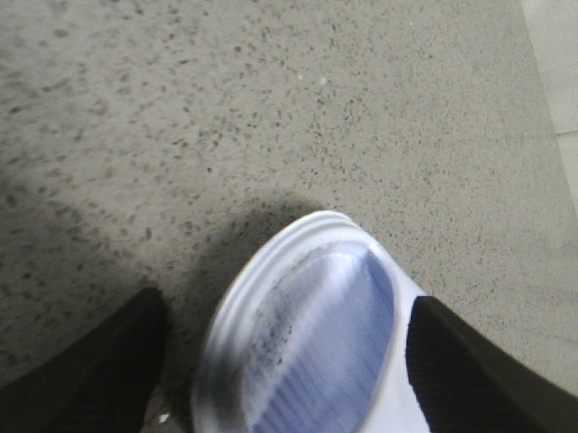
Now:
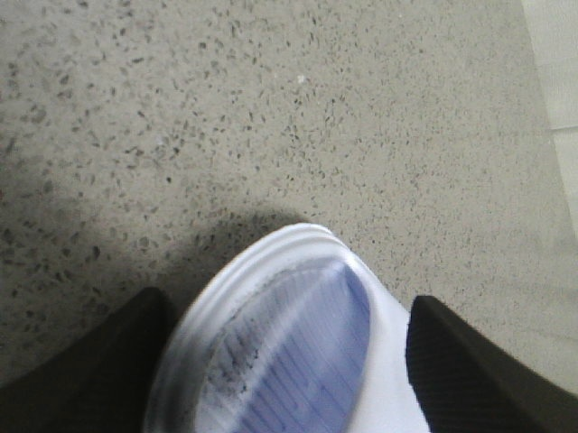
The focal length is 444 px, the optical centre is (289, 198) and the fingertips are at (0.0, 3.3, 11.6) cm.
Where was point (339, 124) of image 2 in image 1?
[357, 122]
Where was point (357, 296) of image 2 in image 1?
[378, 282]
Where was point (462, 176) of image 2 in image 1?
[472, 175]
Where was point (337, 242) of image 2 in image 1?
[358, 228]
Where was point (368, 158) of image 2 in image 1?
[383, 155]
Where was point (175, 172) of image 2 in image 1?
[215, 163]
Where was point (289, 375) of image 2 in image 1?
[319, 355]
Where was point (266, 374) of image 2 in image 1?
[299, 352]
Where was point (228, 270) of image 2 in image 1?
[260, 255]
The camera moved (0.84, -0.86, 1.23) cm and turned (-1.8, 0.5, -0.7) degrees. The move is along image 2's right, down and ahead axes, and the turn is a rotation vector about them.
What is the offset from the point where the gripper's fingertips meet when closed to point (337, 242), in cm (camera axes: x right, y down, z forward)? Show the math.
In image 1: (358, 228)
Lens distortion: small
Corrected for the turn = (358, 228) rotated by (1.8, -0.5, 0.7) degrees = (354, 215)
Parallax in y = 215 - 242 = -27 px
Pixels from centre = 215 - 198 = 17 px
Depth = (focal length * move down - pixels from centre * move ahead) / parallax = (444 * (-0.86) - 17 * 1.23) / (-27) = (-381.84 - 20.91) / (-27) = -402.75 / (-27) = 14.9 cm
Right of the camera = (x - centre x) * depth / focal length = (337 - 289) * 14.9 / 444 = 1.6 cm
Down from the camera = (y - centre y) * depth / focal length = (242 - 198) * 14.9 / 444 = 1.5 cm
From the fingertips = (right, down, depth) - fingertips = (1.6, 1.5, 14.9) - (0.0, 3.3, 11.6) = (1.6, -1.8, 3.3) cm
Between the fingers? no
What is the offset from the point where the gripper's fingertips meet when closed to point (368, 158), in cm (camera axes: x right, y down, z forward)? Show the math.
In image 1: (383, 155)
Lens distortion: small
Corrected for the turn = (383, 155) rotated by (1.8, -0.5, 0.7) degrees = (380, 142)
Parallax in y = 142 - 158 = -16 px
Pixels from centre = 142 - 198 = -56 px
Depth = (focal length * move down - pixels from centre * move ahead) / parallax = (444 * (-0.86) - (-56) * 1.23) / (-16) = (-381.84 - (-68.88)) / (-16) = -312.96 / (-16) = 19.6 cm
Right of the camera = (x - centre x) * depth / focal length = (368 - 289) * 19.6 / 444 = 3.5 cm
Down from the camera = (y - centre y) * depth / focal length = (158 - 198) * 19.6 / 444 = -1.8 cm
From the fingertips = (right, down, depth) - fingertips = (3.5, -1.8, 19.6) - (0.0, 3.3, 11.6) = (3.5, -5.1, 8.0) cm
Between the fingers? no
